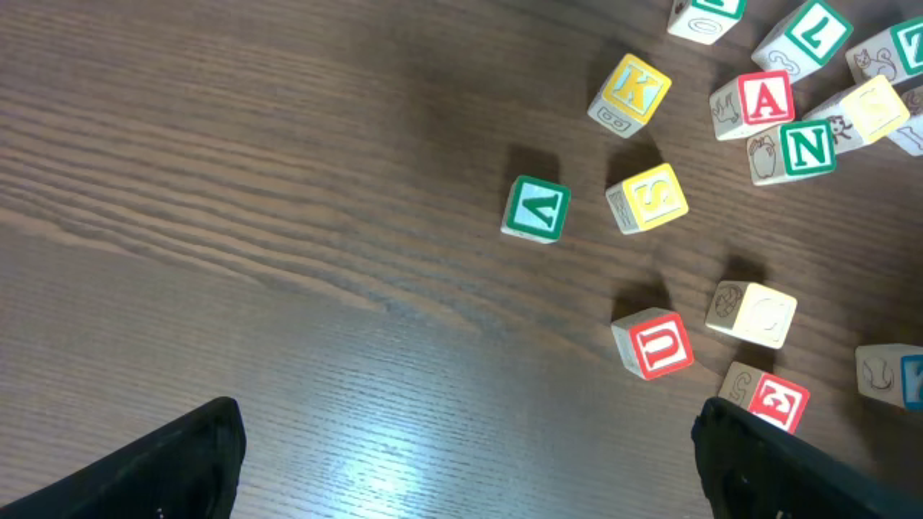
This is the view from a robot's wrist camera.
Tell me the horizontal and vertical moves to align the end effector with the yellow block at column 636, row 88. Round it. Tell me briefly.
Slide 10 centimeters right and 4 centimeters up.
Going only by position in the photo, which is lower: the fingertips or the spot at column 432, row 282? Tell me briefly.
In the photo, the fingertips appear lower than the spot at column 432, row 282.
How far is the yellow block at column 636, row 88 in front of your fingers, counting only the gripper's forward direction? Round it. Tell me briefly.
Close to 21 centimeters.
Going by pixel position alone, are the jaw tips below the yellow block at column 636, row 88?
Yes.
